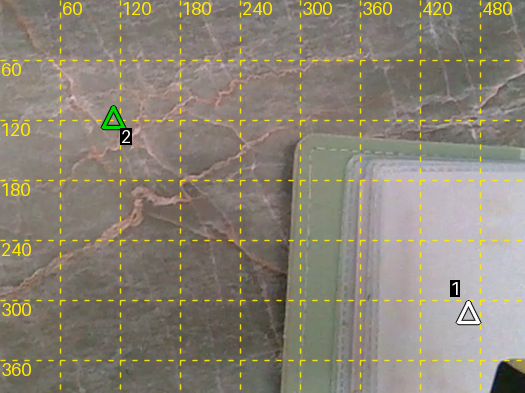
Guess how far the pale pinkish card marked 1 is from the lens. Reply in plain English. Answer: 143 mm, roughly.
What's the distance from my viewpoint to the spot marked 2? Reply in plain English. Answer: The spot marked 2 sits about 134 mm away.
